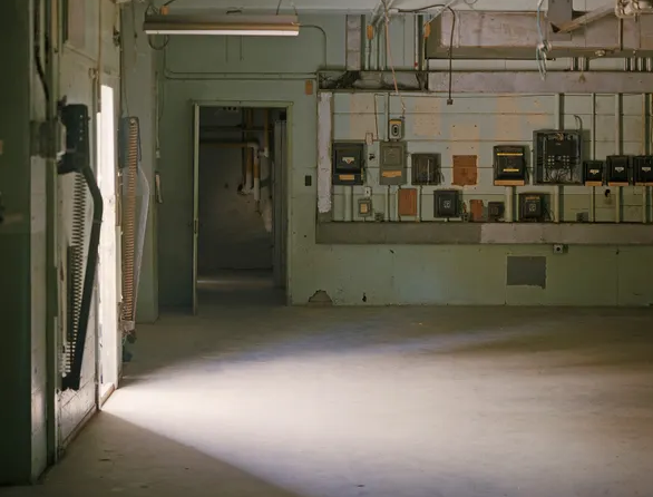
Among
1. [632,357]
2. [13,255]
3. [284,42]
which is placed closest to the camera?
[13,255]

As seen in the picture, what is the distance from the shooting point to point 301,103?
1007 cm

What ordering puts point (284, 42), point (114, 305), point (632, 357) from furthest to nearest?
1. point (284, 42)
2. point (632, 357)
3. point (114, 305)

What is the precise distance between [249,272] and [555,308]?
15.1 feet

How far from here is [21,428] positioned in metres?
4.35

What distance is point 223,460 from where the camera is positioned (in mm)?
4868

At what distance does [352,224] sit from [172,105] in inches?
87.2

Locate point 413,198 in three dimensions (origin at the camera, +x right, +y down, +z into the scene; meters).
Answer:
(0.90, -0.51, 10.17)

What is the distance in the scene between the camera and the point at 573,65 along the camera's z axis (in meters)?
10.2

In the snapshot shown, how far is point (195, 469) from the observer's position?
4714 millimetres

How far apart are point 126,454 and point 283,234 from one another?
6263 millimetres

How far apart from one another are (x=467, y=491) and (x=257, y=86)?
6.34 meters

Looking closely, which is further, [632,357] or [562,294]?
[562,294]

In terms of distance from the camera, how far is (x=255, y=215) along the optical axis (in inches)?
552

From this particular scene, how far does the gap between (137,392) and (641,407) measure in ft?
10.2

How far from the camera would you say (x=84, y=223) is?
5473mm

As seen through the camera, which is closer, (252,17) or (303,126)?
(252,17)

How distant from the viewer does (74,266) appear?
16.9 ft

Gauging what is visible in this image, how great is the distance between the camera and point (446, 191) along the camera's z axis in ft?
33.4

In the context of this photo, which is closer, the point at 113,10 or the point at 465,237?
the point at 113,10

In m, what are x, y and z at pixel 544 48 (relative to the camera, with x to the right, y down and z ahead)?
(2.07, -1.90, 9.37)

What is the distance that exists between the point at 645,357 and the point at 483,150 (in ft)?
10.5

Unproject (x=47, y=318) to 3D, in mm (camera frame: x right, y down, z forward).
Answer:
(-1314, 328, 4596)
